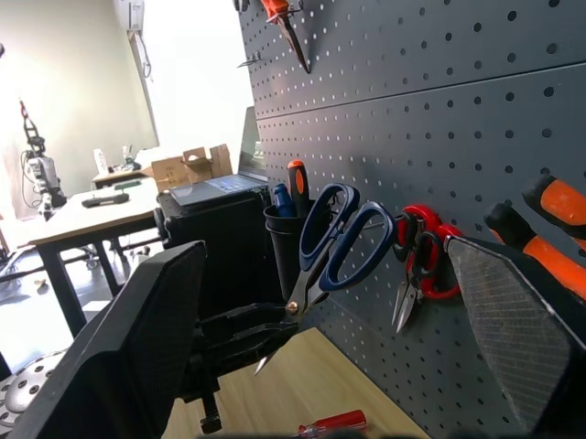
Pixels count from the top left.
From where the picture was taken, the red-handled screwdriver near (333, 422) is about 0.44 m away.
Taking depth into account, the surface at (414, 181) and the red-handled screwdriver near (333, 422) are 0.31 m apart.
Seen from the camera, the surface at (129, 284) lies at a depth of 0.08 m.
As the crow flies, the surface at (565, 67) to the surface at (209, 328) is 0.28 m.
